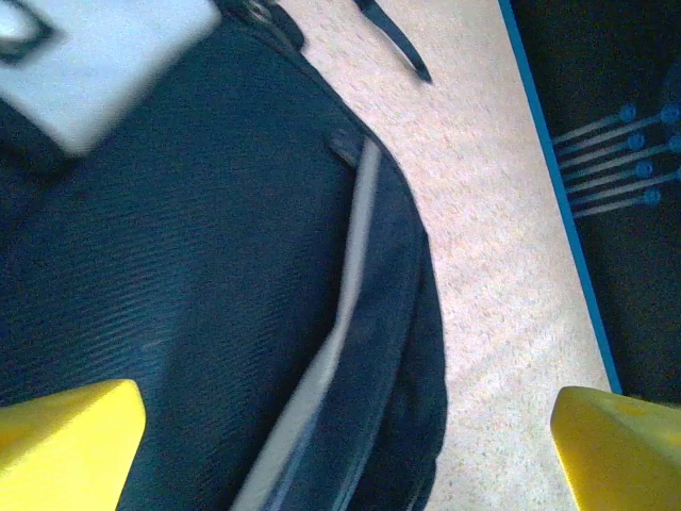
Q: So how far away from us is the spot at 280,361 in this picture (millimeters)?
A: 172 mm.
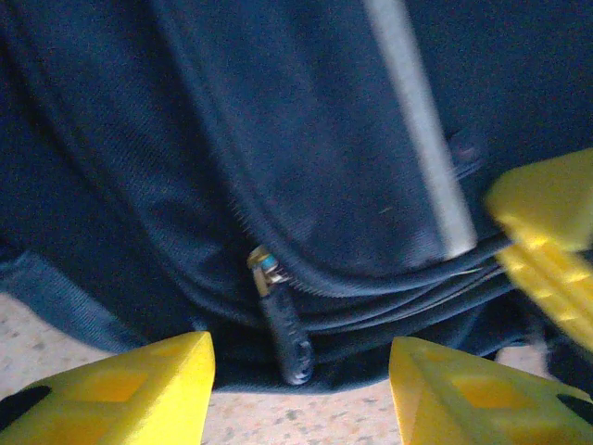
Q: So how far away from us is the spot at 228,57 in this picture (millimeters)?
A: 84 mm.
